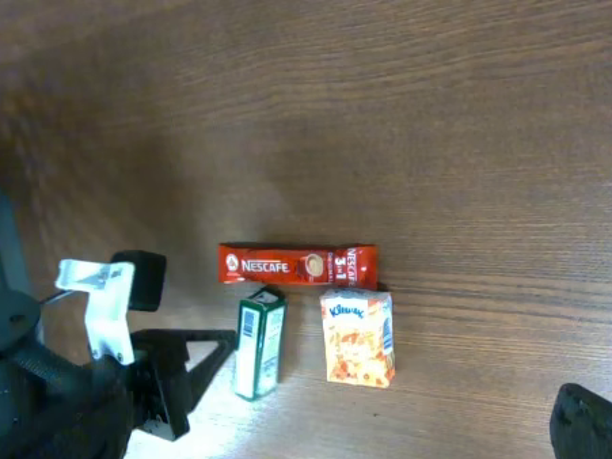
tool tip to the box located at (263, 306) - 284mm.
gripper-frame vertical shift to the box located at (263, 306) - Down 131mm.
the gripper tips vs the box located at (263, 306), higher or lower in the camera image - Lower.
